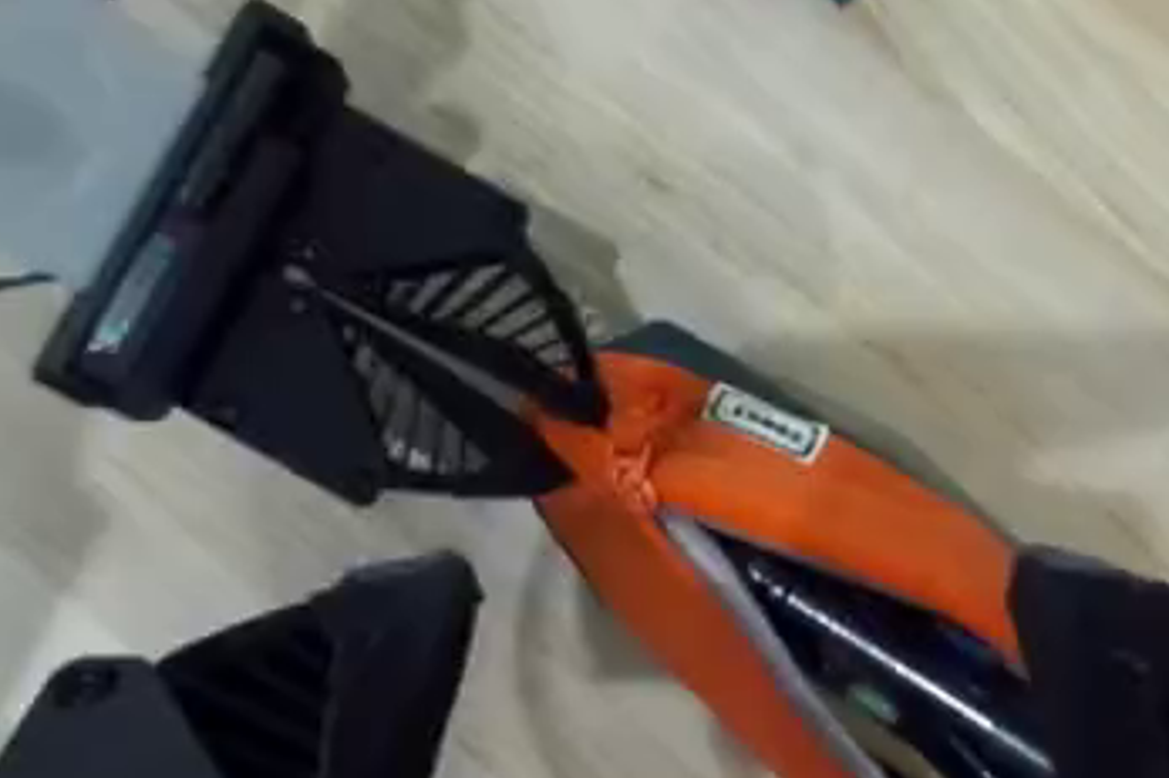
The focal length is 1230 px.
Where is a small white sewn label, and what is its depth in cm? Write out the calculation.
Location: (739, 412)
Edges: (708, 396), (822, 447)
Span in pixels = sqrt((822 - 708)^2 + (447 - 396)^2) = 125 px
Actual span: about 3.7 cm
Depth = focal length * actual span / span in pixels = 1230 * 3.7 / 125 = 36.4 cm
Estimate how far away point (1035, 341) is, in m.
0.410
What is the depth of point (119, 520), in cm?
42.1
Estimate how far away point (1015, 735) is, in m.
0.371
